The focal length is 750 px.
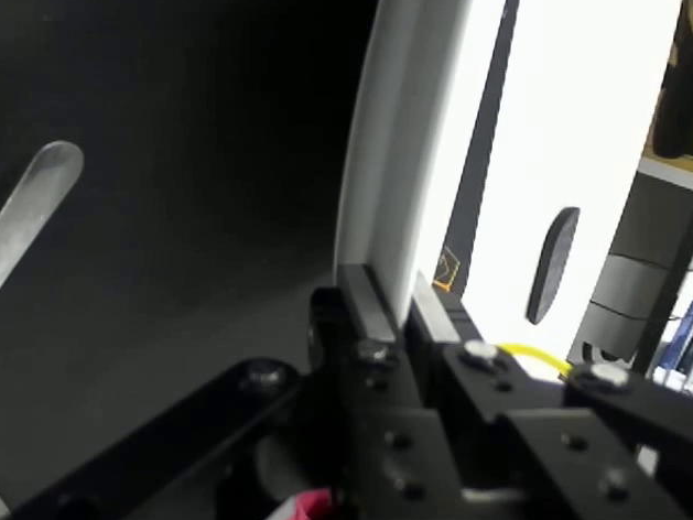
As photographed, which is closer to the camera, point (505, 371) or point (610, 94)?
point (505, 371)

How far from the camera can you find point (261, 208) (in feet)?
0.833

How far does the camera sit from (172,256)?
22.4 centimetres

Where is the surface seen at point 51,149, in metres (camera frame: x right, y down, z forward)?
(-0.063, -0.024, 0.153)

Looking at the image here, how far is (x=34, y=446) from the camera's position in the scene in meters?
0.207

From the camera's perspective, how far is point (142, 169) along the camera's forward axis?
7.79 inches

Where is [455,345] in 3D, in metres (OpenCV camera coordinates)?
(0.019, 0.015, 0.140)

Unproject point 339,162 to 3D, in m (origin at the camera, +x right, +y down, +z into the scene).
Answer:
(-0.003, -0.037, 0.286)

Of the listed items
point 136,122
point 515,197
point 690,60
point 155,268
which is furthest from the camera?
point 690,60

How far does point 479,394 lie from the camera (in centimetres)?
12.3

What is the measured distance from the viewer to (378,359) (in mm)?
128

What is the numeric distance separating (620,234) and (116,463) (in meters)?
2.813

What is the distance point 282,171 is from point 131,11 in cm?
9.2

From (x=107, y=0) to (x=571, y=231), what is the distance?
20.88 inches

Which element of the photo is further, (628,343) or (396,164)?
(628,343)

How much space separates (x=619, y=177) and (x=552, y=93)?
30.9cm

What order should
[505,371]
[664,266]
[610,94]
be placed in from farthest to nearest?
1. [664,266]
2. [610,94]
3. [505,371]

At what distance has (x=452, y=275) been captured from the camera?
451 millimetres

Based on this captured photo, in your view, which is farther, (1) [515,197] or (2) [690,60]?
(2) [690,60]

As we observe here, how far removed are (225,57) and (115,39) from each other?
0.041 metres

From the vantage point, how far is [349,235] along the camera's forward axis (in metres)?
0.178

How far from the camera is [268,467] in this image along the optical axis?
114mm

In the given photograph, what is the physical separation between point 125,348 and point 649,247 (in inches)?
102.84
